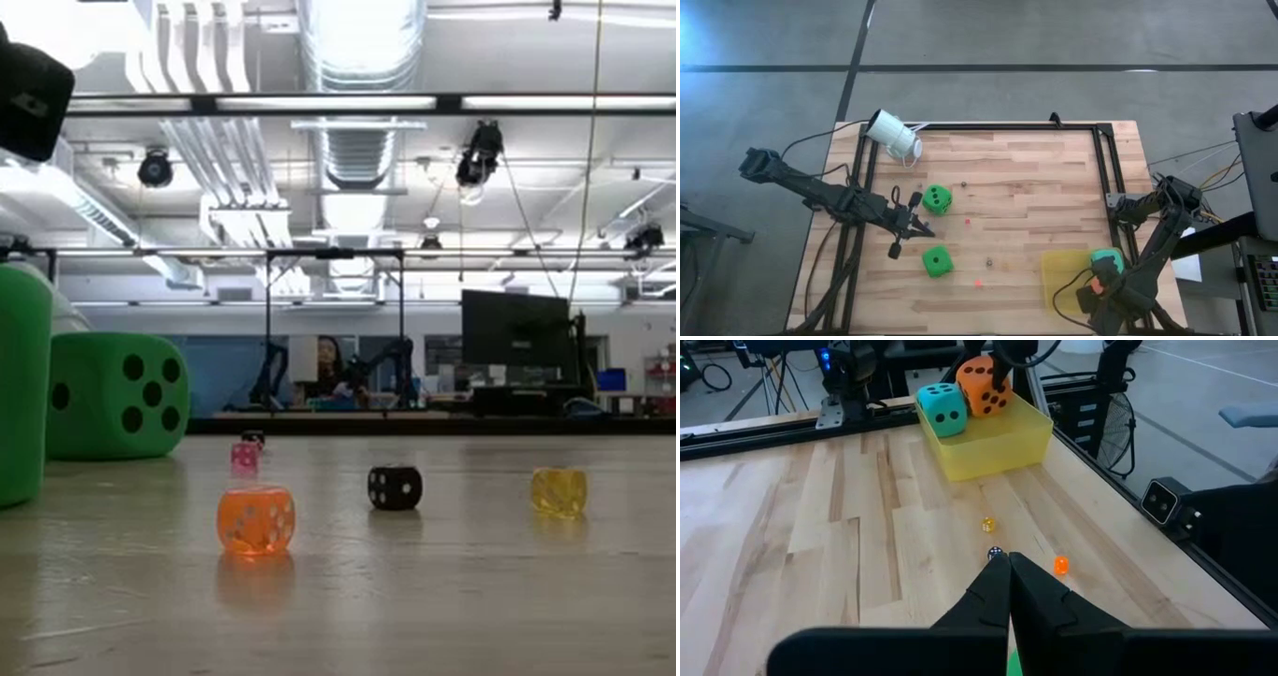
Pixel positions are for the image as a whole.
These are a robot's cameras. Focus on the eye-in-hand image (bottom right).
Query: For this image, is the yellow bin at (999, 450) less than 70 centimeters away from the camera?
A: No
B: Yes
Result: B
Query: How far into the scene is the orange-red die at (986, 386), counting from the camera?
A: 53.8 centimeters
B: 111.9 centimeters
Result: A
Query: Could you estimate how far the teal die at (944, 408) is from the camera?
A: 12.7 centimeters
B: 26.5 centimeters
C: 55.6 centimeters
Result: C
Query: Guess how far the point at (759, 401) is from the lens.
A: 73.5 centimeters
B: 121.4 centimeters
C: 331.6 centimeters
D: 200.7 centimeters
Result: C
